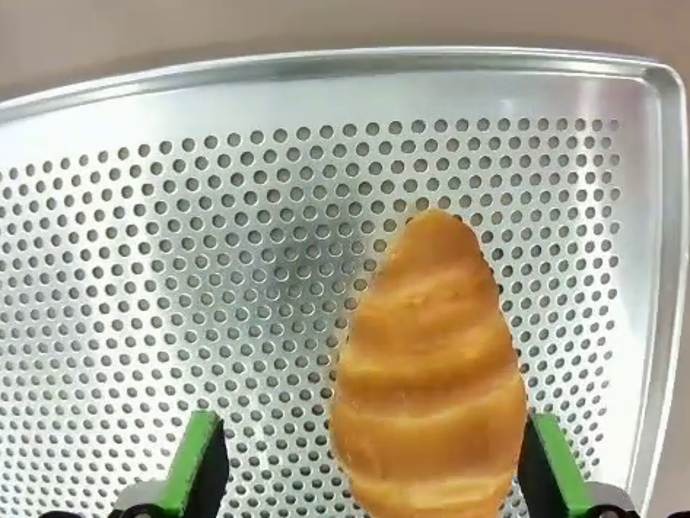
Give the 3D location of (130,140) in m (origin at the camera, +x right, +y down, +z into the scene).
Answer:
(-0.077, -0.043, 0.177)

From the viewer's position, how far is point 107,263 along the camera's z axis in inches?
7.26

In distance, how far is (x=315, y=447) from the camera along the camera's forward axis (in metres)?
0.21

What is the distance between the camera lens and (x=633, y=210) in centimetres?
19.6

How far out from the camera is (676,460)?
0.738 feet

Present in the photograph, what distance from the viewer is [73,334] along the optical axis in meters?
0.19

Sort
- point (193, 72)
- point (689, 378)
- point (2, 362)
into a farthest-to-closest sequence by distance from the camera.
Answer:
point (689, 378) > point (2, 362) > point (193, 72)

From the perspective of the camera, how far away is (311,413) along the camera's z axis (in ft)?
0.66

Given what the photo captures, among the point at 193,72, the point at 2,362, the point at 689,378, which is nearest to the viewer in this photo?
the point at 193,72

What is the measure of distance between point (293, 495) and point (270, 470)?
0.053 ft

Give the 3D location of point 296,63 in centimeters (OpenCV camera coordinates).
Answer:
(-1.7, -6.7, 17.3)

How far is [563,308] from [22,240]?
0.22 metres

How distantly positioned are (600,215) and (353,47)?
0.12 meters

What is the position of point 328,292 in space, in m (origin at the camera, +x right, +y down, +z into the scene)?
(-0.006, 0.012, 0.193)

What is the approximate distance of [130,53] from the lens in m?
0.17

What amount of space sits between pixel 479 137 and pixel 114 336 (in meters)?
0.16

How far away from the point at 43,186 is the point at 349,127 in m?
0.12

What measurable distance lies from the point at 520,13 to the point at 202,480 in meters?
0.19

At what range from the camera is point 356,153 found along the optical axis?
186 mm

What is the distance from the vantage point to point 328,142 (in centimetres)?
18.2

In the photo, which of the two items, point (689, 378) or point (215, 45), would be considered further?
point (689, 378)

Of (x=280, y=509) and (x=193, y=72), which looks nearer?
(x=193, y=72)

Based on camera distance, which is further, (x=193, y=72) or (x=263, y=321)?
(x=263, y=321)
